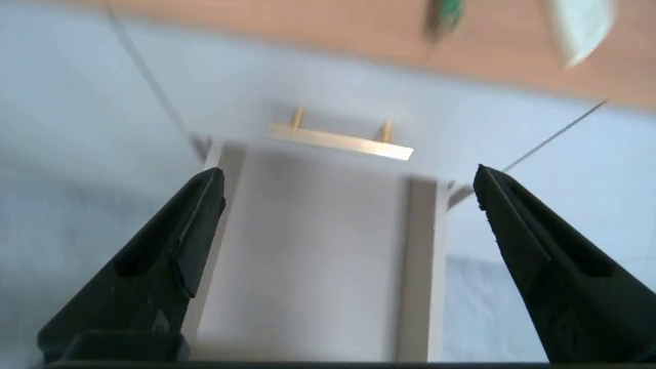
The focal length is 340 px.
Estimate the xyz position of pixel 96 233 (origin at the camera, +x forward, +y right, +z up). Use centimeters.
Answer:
(91.3, -63.1, -13.6)

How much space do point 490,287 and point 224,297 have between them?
0.714 m

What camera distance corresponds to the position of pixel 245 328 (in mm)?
560

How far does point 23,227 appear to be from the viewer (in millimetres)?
910

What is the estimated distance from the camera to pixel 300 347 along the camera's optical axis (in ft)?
1.869

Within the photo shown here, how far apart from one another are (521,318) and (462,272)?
7.67 inches

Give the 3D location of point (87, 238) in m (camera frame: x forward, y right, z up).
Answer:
(0.909, -0.653, -0.150)

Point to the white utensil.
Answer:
(579,25)

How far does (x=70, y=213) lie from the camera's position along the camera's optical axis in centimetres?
92.6

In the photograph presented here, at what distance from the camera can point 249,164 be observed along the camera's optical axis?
62.1cm

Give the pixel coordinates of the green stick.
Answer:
(445, 12)

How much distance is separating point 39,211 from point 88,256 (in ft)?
0.656

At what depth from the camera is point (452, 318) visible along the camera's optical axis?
0.893 meters

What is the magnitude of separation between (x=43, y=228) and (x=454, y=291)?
113.6cm

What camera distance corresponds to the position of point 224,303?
0.567 m

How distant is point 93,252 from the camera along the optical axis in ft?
2.950
